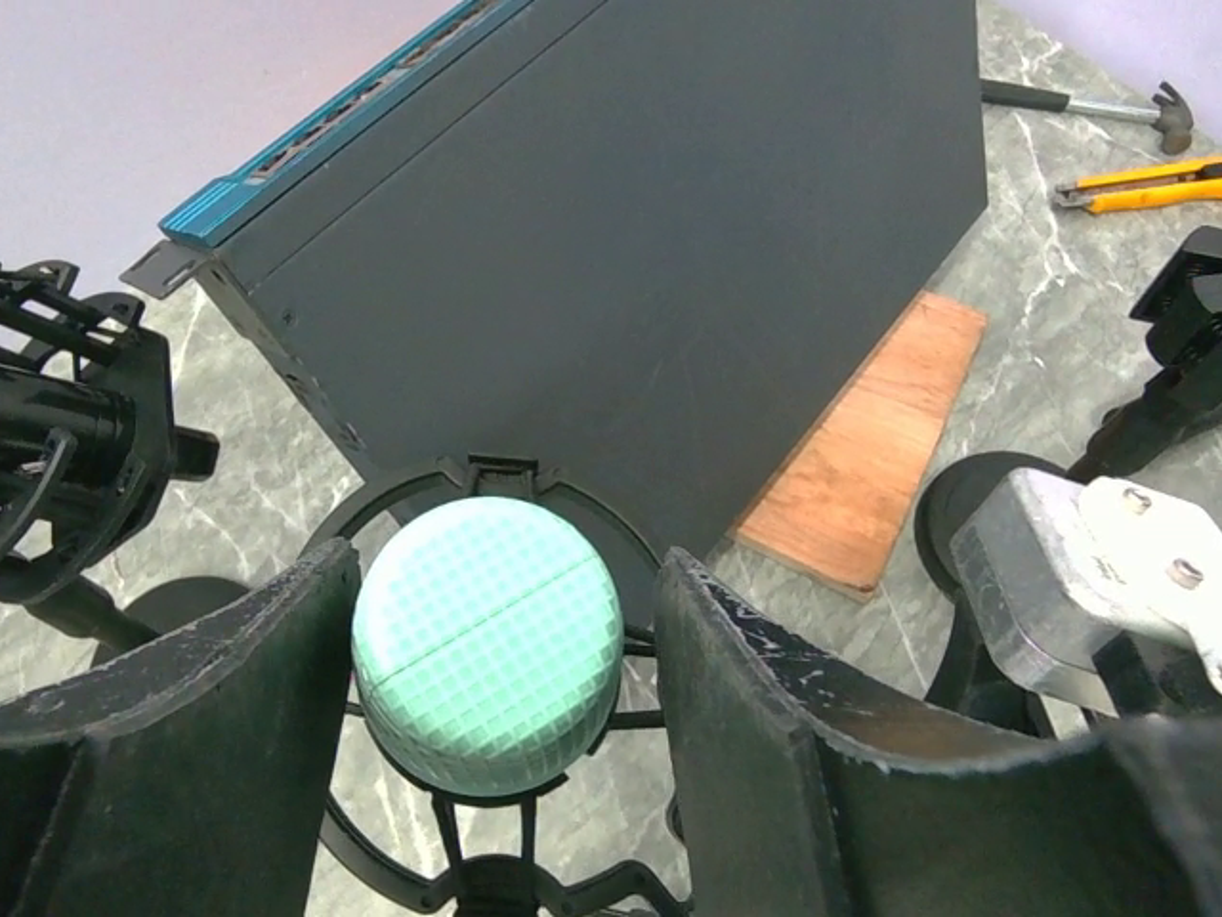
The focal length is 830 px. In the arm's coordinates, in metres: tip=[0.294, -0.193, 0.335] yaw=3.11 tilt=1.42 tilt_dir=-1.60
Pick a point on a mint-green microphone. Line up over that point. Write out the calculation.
Mint-green microphone: pixel (487, 644)
Where the gripper would land: (508, 560)
Offset right in the picture ≈ 0.000 m
Offset up in the picture ≈ -0.026 m
Picture right, in the arm's axes = (cos(yaw), sin(yaw)) = (cos(3.11), sin(3.11)) = (-1.000, 0.032)
Picture up, in the arm's axes = (-sin(yaw), cos(yaw)) = (-0.032, -1.000)
Move = offset right × picture right + offset up × picture up = 0.000 × (-1.000, 0.032) + (-0.026) × (-0.032, -1.000) = (0.001, 0.026) m
Target = tip + move = (0.294, -0.193) + (0.001, 0.026) = (0.295, -0.167) m
Length of the move = √(0.001² + 0.026²) = 0.026 m
Already lined up (within 0.02 m)? 0.026 ≥ 0.02, so no
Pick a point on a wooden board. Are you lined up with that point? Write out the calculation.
Wooden board: pixel (865, 444)
Where the gripper would land: (508, 560)
Offset right in the picture ≈ 0.186 m
Offset up in the picture ≈ 0.204 m
Picture right, in the arm's axes = (cos(yaw), sin(yaw)) = (cos(3.11), sin(3.11)) = (-1.000, 0.032)
Picture up, in the arm's axes = (-sin(yaw), cos(yaw)) = (-0.032, -1.000)
Move = offset right × picture right + offset up × picture up = 0.186 × (-1.000, 0.032) + 0.204 × (-0.032, -1.000) = (-0.193, -0.198) m
Target = tip + move = (0.294, -0.193) + (-0.193, -0.198) = (0.101, -0.391) m
Length of the move = √((-0.193)² + (-0.198)²) = 0.277 m
Lined up (within 0.02 m)? 0.277 ≥ 0.02, so no
